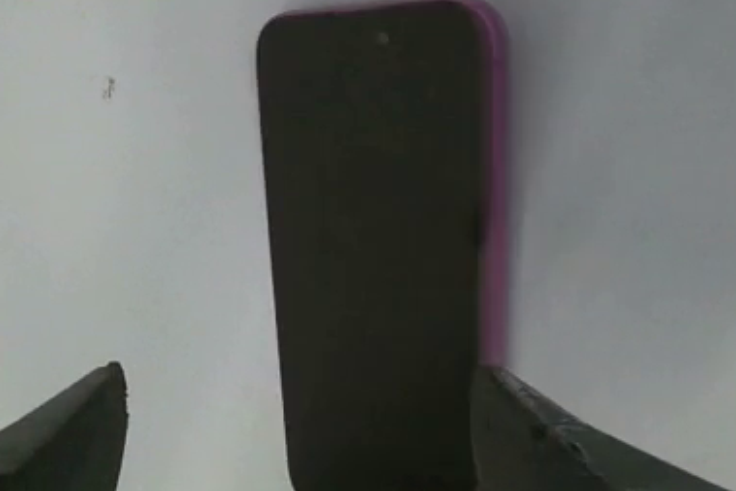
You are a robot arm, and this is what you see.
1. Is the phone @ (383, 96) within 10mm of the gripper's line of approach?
Nope
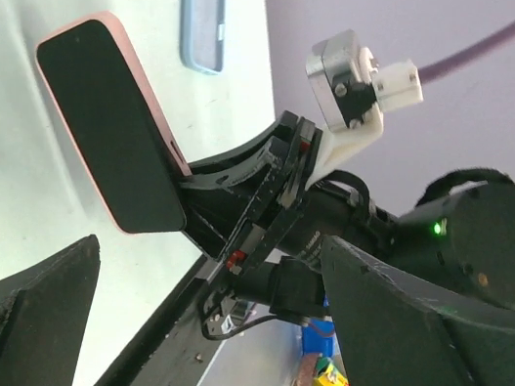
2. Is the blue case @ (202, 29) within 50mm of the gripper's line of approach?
Nope
